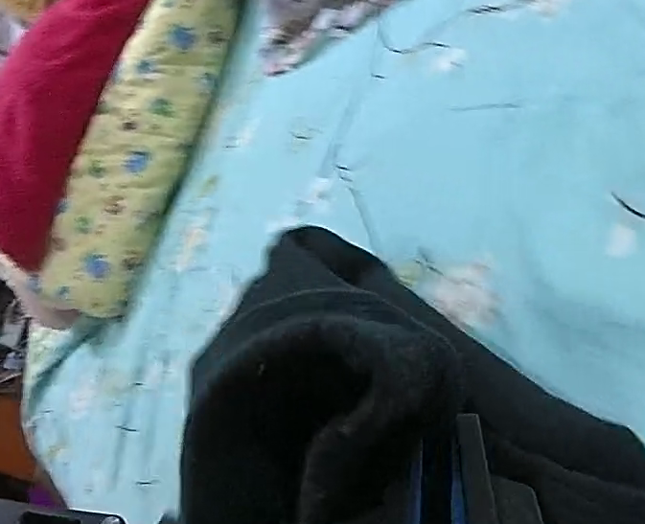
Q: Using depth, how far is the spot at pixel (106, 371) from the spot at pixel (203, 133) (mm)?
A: Approx. 306 millimeters
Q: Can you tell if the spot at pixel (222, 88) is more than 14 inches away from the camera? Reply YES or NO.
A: YES
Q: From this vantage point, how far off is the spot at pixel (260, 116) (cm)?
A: Approx. 56.4 centimeters
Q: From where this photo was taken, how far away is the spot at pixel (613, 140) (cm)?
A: Approx. 20.4 centimeters
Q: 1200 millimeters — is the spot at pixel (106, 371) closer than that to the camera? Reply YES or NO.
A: YES
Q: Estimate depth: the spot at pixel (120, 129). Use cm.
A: Approx. 70.1 centimeters
